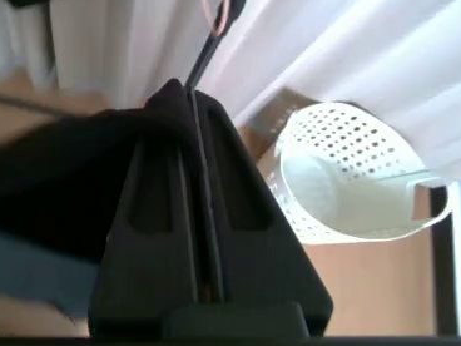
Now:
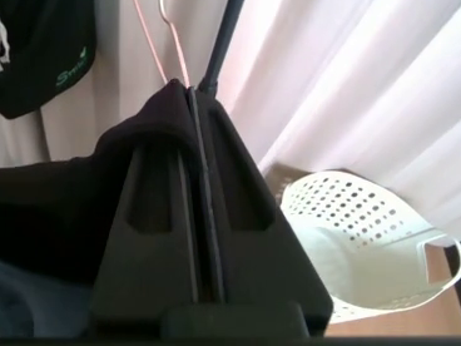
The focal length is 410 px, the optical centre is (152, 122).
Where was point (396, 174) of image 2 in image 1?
[402, 114]
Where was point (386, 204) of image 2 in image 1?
[386, 142]
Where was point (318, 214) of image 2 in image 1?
[316, 144]
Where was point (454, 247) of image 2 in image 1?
[442, 188]
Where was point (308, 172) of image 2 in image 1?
[316, 101]
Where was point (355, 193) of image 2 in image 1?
[357, 127]
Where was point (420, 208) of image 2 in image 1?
[419, 148]
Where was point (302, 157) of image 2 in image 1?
[311, 86]
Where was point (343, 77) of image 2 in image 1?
[378, 5]
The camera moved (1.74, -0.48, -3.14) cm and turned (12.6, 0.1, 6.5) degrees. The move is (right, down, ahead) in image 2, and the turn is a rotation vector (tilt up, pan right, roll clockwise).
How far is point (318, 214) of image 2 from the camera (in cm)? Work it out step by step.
Same point in image 1: (316, 144)
Lens distortion: small
Corrected for the turn = (316, 144) rotated by (-12.6, -0.1, -6.5) degrees = (327, 217)
Parallax in x = 327 - 318 = 9 px, too small to triangulate
Depth by eye ≈ 136.9 cm
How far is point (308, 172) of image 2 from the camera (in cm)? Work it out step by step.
Same point in image 1: (316, 101)
Lens distortion: small
Corrected for the turn = (316, 101) rotated by (-12.6, -0.1, -6.5) degrees = (318, 173)
Parallax in x = 318 - 308 = 10 px
Pixels from centre = 318 - 152 = 166 px
Depth = (focal length * move right - pixels from centre * move ahead) / parallax = (410 * 1.74 - 166 * (-3.14)) / 10 = (713.4 - (-521.24)) / 10 = 1234.64 / 10 = 123.5 cm
